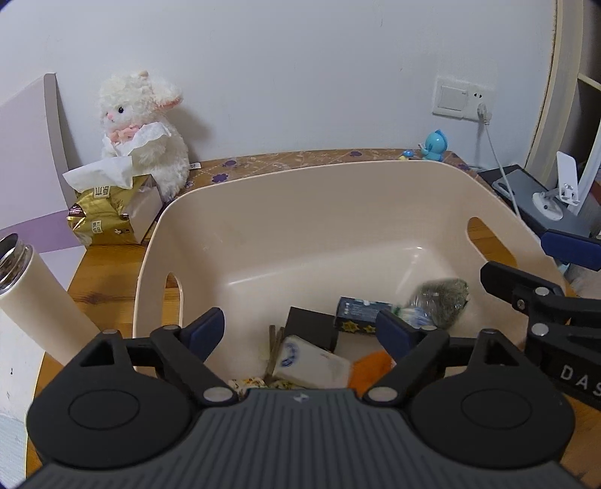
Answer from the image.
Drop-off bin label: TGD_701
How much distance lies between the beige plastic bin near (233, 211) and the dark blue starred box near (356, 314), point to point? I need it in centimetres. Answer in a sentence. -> The distance is about 14.5 centimetres.
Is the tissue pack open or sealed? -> Open
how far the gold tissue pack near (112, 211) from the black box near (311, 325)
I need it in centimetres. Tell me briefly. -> ~32.0 centimetres
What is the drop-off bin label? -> TGD_701
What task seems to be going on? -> A gripper seems to be picking up or placing small items in a bin.
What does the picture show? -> A black gripper is held over a pale plastic bin of small items on a wooden table, with a plush toy and tissues behind it.
